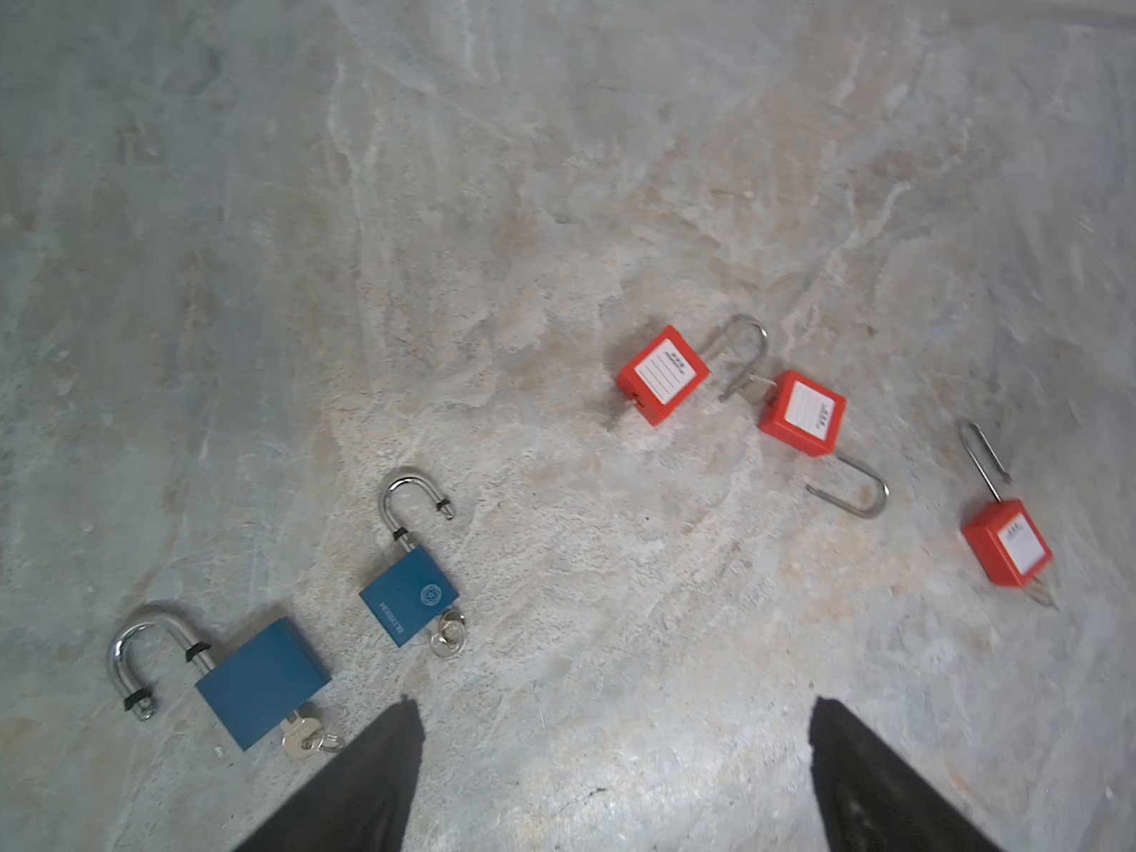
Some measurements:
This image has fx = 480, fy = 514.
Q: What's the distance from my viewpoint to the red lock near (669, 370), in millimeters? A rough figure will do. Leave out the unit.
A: 292
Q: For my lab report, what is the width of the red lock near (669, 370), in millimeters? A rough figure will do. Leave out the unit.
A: 49
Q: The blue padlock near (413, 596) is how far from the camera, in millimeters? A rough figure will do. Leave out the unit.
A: 250
